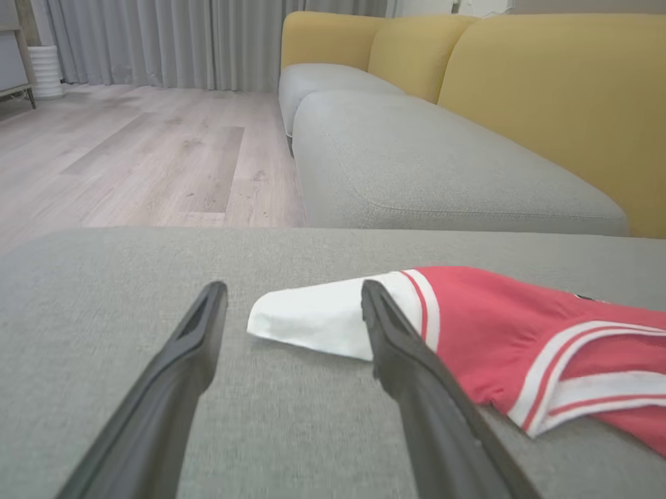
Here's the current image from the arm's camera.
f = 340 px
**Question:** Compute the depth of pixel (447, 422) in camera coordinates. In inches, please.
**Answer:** 2.5in

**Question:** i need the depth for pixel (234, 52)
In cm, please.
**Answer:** 314.1cm

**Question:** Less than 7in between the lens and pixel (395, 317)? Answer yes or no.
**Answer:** yes

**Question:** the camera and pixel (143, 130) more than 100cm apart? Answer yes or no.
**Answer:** yes

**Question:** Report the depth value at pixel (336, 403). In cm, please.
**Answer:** 20.0cm

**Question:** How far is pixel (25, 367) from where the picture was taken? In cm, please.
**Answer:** 19.1cm

